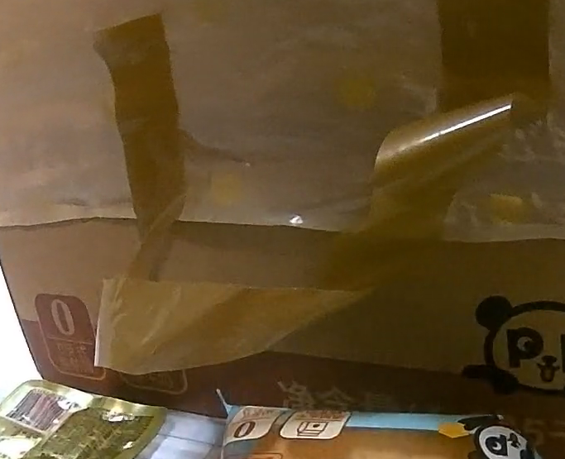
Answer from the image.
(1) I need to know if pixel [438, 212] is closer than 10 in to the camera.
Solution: yes
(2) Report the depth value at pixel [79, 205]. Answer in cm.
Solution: 22.9 cm, roughly.
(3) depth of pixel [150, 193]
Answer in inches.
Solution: Around 8.3 in.
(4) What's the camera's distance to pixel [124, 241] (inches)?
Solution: Pixel [124, 241] sits about 8.9 in away.
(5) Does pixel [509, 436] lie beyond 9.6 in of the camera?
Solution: no
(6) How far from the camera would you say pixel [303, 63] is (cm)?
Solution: 17.0 cm from the camera.
